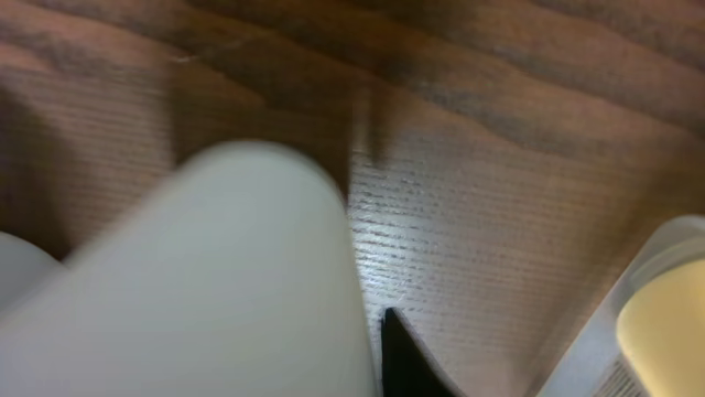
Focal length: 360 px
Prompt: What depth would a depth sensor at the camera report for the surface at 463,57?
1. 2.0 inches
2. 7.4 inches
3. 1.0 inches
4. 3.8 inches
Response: 4.

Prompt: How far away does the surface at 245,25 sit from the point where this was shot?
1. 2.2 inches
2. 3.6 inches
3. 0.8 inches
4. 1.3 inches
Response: 2.

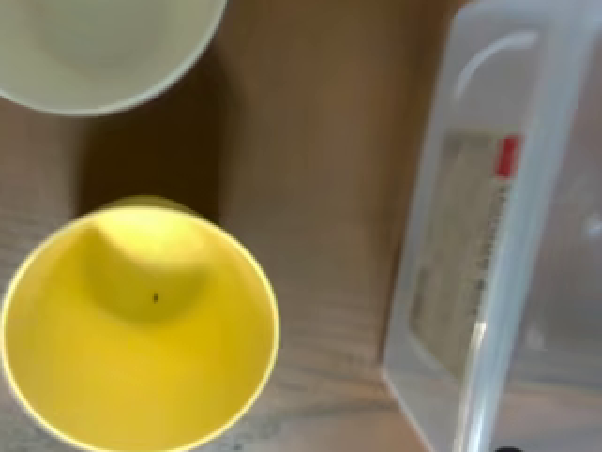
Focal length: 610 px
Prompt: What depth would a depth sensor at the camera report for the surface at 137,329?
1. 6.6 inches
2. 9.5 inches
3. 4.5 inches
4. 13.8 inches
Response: 2.

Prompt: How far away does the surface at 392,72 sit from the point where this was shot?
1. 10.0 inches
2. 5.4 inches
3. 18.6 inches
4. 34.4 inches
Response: 1.

